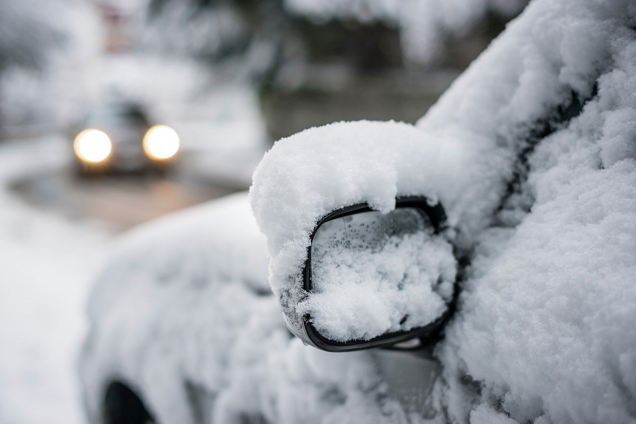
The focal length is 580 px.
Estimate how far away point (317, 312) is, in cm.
56.9
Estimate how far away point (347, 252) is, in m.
0.589
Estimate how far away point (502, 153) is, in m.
0.630
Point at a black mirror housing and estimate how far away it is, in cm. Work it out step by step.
Position in the image: (388, 337)
Edges: (335, 351), (424, 197)
Size in pixels = √((424 − 335)² + (351 − 197)²) = 178 px
Real size ≈ 18.1 cm
Distance from the camera = focal length × real size / size in pixels = 580 × 18.1 / 178 = 59.0 cm
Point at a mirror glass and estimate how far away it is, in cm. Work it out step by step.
Position in the image: (377, 274)
Edges: (297, 306), (451, 248)
Size in pixels = √((451 − 297)² + (306 − 248)²) = 165 px
Real size ≈ 16.9 cm
Distance from the camera = focal length × real size / size in pixels = 580 × 16.9 / 165 = 59.4 cm
